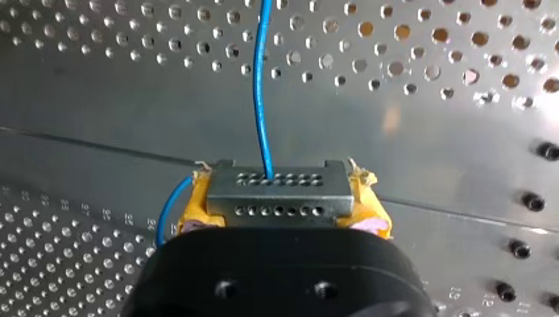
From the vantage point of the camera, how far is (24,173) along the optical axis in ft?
1.082

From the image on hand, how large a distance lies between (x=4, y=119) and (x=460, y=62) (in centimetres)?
33.9

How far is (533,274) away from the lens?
0.777 feet

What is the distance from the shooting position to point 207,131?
0.272 metres

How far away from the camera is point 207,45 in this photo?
0.854 ft

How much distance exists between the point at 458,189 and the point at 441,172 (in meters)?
0.014

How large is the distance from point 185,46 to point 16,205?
8.42 inches

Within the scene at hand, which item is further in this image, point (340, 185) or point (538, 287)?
point (538, 287)

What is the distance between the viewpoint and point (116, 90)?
284mm

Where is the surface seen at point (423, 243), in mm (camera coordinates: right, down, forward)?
(90, 47, 251)

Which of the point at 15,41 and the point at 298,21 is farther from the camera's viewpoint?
the point at 15,41

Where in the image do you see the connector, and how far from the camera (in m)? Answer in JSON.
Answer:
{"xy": [277, 189], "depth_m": 0.120}

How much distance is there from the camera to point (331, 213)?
11.9 centimetres

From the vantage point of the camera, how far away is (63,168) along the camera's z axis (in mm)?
316

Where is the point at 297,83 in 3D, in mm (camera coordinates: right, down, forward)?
(10, -53, 246)

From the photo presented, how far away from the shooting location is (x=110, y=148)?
29.9 centimetres

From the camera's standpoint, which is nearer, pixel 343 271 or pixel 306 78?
pixel 343 271

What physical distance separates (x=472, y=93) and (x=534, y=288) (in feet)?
0.406
